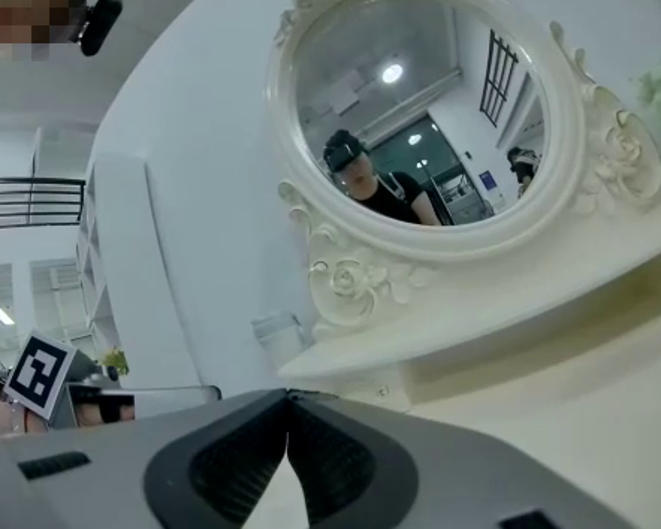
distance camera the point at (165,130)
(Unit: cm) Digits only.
76.1
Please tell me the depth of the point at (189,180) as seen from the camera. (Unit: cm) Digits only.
68.0
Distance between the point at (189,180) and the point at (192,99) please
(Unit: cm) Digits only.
34.8
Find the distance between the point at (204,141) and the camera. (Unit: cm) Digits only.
63.4
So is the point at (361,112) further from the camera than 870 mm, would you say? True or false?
false
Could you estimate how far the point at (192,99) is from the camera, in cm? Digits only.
66.2
